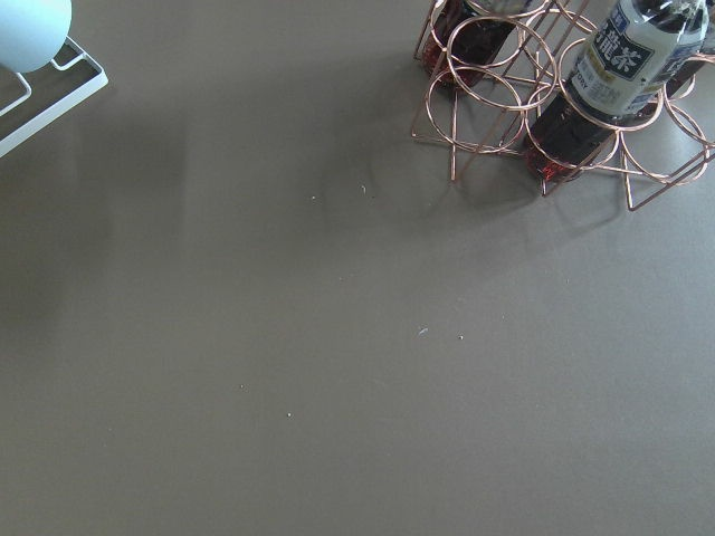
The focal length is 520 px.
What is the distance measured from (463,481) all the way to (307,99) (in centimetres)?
35.7

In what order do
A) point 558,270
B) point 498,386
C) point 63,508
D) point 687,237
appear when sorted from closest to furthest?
point 63,508, point 498,386, point 558,270, point 687,237

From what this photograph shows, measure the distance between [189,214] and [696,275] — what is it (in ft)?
1.535

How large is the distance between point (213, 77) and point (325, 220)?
0.172 m

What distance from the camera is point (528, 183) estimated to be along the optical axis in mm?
494

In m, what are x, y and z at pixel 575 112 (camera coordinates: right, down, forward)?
(0.171, -0.125, 0.409)

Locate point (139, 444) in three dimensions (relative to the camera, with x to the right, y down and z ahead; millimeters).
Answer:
(-158, 125, 374)

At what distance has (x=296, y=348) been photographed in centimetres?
41.2

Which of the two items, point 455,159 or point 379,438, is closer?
point 379,438

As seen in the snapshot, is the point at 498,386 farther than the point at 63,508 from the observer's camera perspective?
Yes

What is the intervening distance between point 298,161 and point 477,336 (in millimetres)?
219

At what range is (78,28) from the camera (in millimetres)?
471

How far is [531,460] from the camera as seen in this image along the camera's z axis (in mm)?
414

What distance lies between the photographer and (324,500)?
0.381 meters

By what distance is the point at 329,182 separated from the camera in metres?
0.462

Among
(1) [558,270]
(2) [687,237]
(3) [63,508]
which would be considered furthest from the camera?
(2) [687,237]

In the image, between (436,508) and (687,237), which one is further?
(687,237)

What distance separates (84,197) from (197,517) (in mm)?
265

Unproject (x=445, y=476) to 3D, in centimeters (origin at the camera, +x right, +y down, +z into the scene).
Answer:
(6.7, 15.8, 39.9)

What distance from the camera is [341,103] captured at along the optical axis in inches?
19.25

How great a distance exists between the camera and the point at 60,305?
39.5cm

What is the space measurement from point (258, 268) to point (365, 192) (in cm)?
11.8

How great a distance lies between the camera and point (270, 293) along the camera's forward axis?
423 mm
